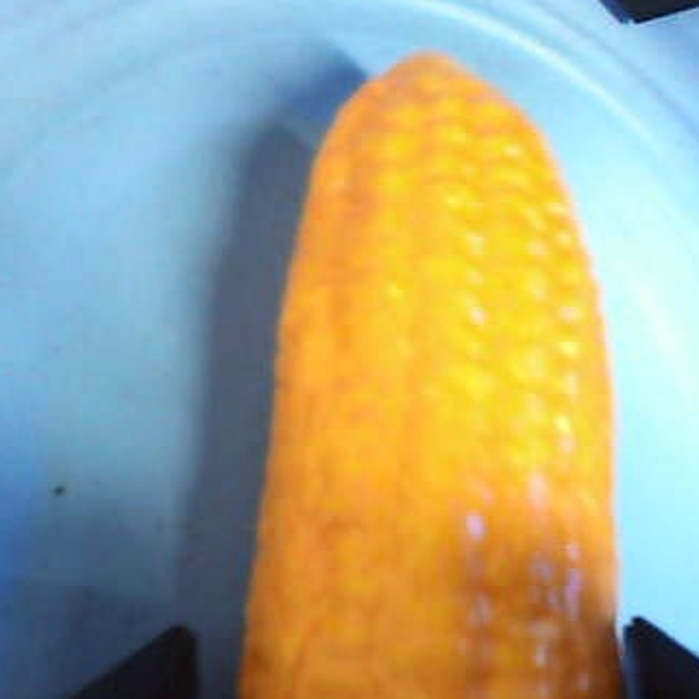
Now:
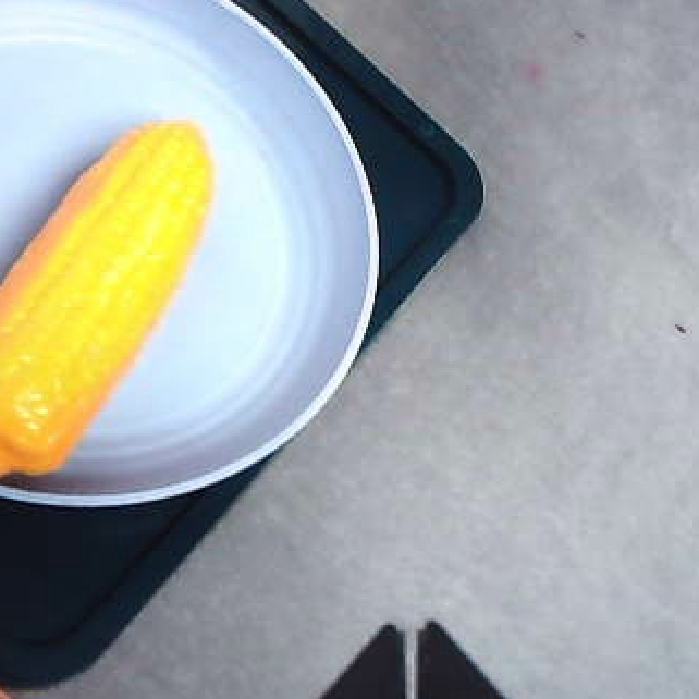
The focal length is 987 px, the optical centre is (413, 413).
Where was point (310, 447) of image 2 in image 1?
hidden
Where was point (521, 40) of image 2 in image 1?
out of view
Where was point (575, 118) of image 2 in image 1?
out of view
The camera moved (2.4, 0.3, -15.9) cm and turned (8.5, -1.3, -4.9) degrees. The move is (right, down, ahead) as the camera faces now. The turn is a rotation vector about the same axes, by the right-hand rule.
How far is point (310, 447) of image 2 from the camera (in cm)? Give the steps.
In image 1: hidden, so can't triangulate
Estimated depth ≈ 36.8 cm
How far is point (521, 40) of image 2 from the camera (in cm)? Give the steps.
In image 1: out of view, so can't triangulate
Estimated depth ≈ 46.4 cm
